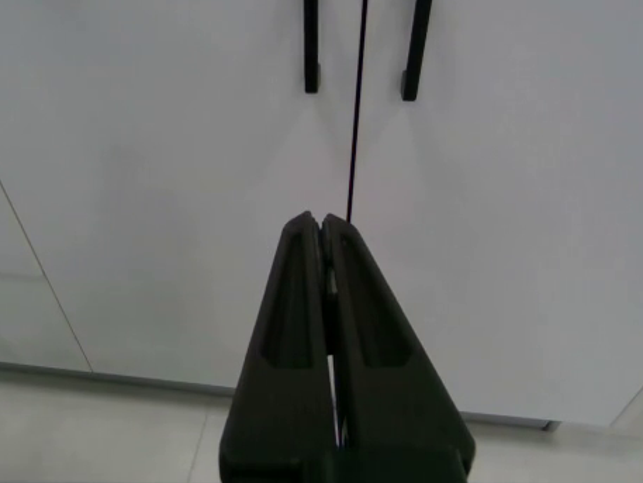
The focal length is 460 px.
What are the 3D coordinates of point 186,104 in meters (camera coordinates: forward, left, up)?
(0.390, 0.117, 0.118)

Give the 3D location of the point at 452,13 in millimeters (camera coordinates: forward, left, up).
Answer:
(329, -91, 160)

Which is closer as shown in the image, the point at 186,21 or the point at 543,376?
the point at 186,21

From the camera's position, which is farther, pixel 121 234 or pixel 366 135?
pixel 121 234

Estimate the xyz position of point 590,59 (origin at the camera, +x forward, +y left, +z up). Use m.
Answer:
(0.342, -0.191, 0.130)

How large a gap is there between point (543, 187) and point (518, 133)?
60mm

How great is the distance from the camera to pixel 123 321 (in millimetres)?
595

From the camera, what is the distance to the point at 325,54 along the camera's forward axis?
0.35 m

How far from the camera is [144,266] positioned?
0.52 meters

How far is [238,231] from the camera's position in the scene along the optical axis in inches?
18.60

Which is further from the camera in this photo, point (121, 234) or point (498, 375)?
point (498, 375)

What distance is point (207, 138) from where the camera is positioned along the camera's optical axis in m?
0.41

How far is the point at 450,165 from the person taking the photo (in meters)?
0.41

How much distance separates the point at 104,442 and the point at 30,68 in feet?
1.91

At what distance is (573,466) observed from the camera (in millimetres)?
708

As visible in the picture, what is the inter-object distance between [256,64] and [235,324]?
324mm

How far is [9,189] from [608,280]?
0.63 meters

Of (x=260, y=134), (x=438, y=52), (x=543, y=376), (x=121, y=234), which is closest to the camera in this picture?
(x=438, y=52)

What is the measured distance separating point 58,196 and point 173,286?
0.16 m

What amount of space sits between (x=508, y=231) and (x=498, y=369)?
0.704 feet

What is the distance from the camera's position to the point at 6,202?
0.49m

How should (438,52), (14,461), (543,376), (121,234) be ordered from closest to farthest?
1. (438,52)
2. (121,234)
3. (543,376)
4. (14,461)

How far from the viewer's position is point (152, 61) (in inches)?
14.51
